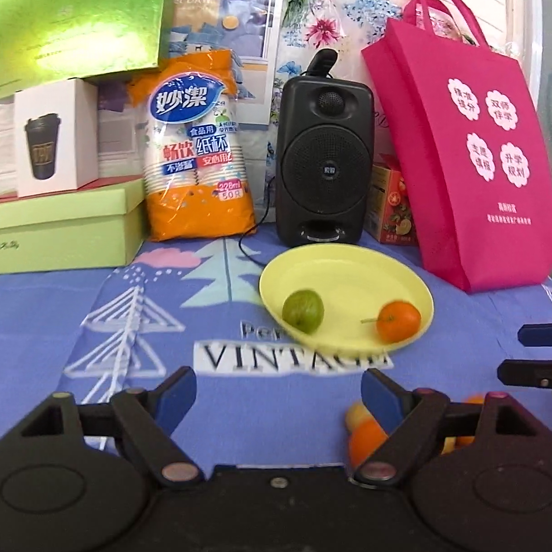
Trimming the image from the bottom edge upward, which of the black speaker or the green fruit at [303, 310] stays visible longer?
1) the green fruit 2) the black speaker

2) the black speaker

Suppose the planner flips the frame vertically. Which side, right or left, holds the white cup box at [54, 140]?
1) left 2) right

1) left

